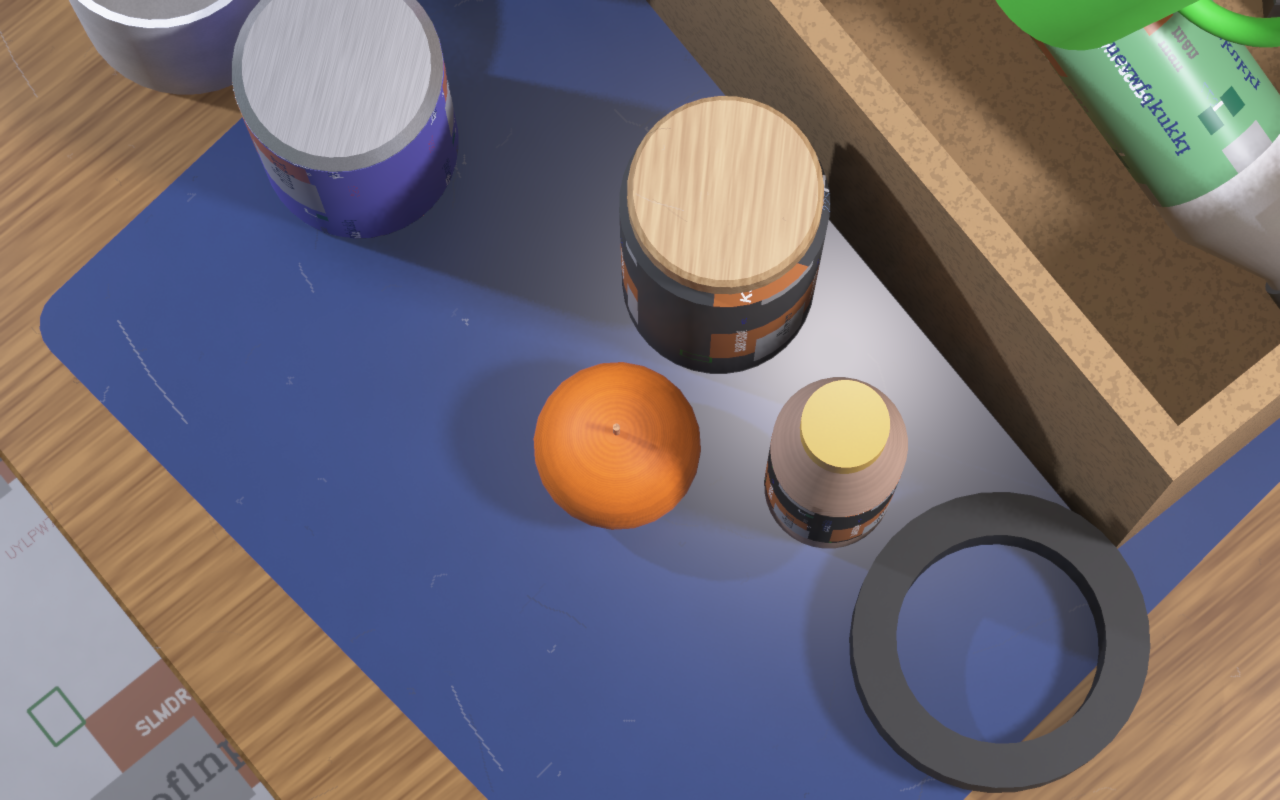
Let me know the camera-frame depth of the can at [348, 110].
approximately 1.27 m

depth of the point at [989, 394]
approximately 1.34 m

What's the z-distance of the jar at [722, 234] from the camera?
approximately 1.22 m

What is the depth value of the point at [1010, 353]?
approximately 1.26 m

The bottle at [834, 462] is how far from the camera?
approximately 1.22 m

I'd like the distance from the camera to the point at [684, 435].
approximately 1.31 m

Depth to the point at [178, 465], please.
approximately 1.35 m

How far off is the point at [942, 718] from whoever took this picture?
approximately 1.34 m

